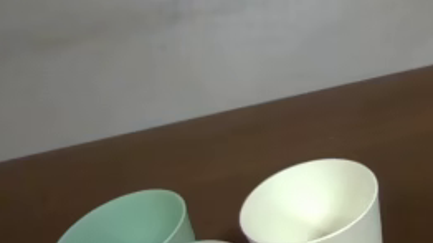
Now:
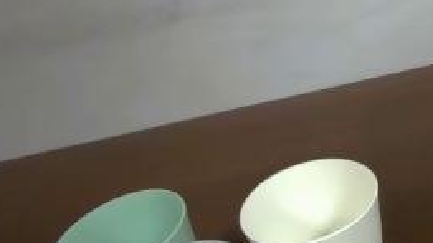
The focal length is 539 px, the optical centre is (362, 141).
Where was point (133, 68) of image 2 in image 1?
[132, 68]
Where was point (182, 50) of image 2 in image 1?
[182, 50]
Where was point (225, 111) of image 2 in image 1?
[225, 111]
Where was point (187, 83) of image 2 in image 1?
[187, 83]
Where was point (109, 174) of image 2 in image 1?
[109, 174]
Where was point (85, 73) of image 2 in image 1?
[84, 73]
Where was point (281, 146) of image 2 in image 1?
[281, 146]
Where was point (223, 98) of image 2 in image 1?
[223, 98]
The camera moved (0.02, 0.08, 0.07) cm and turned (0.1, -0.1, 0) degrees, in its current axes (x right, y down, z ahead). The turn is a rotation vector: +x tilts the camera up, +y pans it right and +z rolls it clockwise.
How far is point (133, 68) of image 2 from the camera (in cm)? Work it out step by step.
Match in image 1: (132, 68)
Lens distortion: small
Without the rotation = (132, 68) rotated by (-0.1, 0.1, 0) degrees = (133, 69)
Disparity in y = 69 - 68 = 1 px, too small to triangulate
Estimated depth ≈ 59.9 cm
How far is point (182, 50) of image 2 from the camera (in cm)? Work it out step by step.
Match in image 1: (182, 50)
Lens distortion: small
Without the rotation = (182, 50) rotated by (-0.1, 0.1, 0) degrees = (183, 51)
Disparity in x = 183 - 182 = 1 px, too small to triangulate
Estimated depth ≈ 59.5 cm
